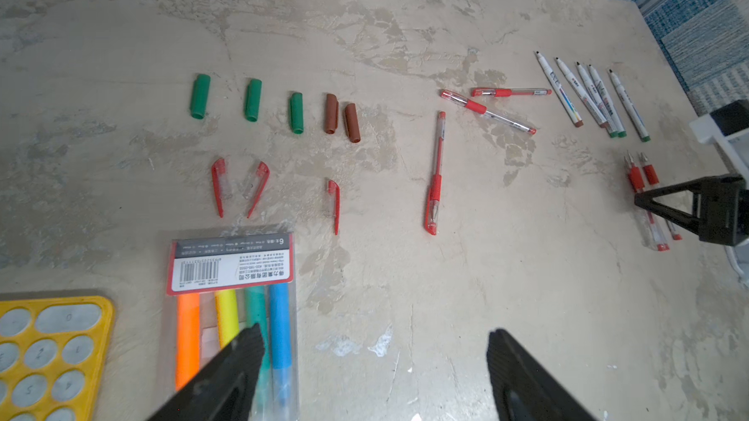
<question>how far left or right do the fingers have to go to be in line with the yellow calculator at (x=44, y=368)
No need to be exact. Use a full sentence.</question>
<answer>I need to move sideways to line up with the yellow calculator at (x=44, y=368), and the move is 22 cm to the left.</answer>
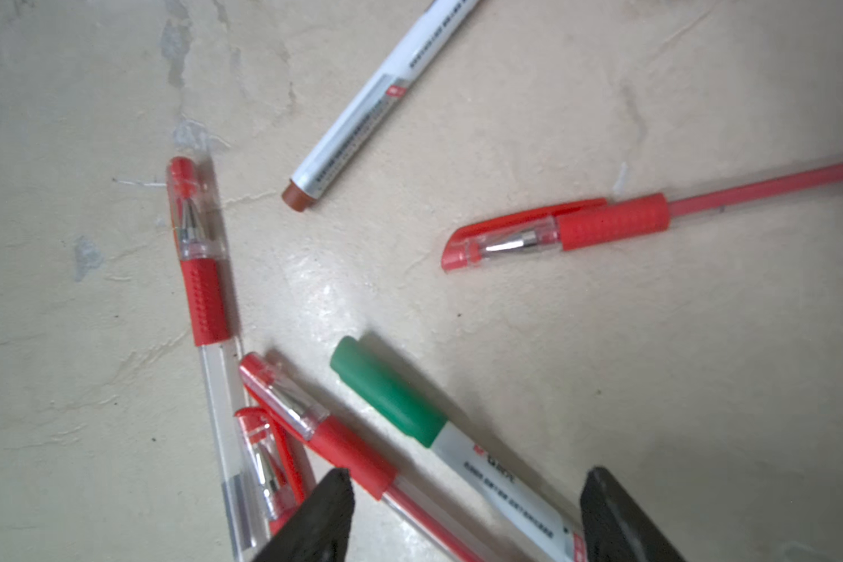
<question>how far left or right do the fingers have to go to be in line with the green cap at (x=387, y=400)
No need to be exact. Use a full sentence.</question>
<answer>I need to move sideways to line up with the green cap at (x=387, y=400), and the move is 3 cm to the left.</answer>
